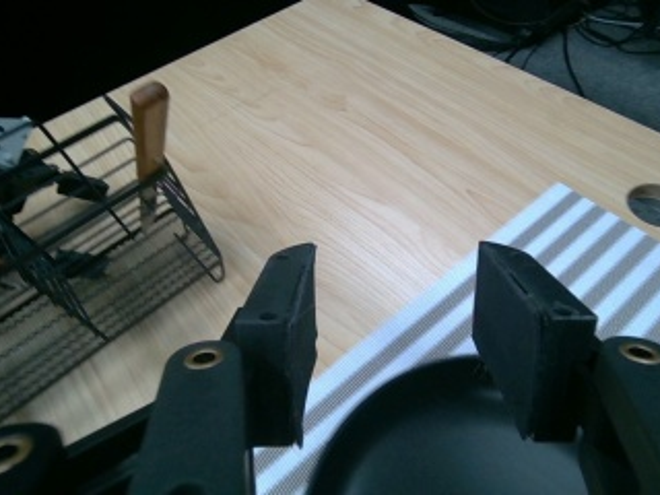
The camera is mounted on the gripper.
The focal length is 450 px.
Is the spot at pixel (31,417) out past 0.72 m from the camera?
No.
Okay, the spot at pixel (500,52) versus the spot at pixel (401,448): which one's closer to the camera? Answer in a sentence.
For the spot at pixel (500,52) versus the spot at pixel (401,448), closer to the camera is the spot at pixel (401,448).
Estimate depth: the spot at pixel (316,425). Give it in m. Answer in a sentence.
The estimated depth of the spot at pixel (316,425) from the camera is 0.291 m.
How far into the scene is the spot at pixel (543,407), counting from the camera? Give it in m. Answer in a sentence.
By my estimate, the spot at pixel (543,407) is 0.072 m from the camera.
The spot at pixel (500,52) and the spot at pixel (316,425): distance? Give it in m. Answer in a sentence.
Measured in 3D, the distance from the spot at pixel (500,52) to the spot at pixel (316,425) is 1.684 m.
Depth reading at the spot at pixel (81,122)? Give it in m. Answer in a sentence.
From where the picture was taken, the spot at pixel (81,122) is about 0.538 m away.
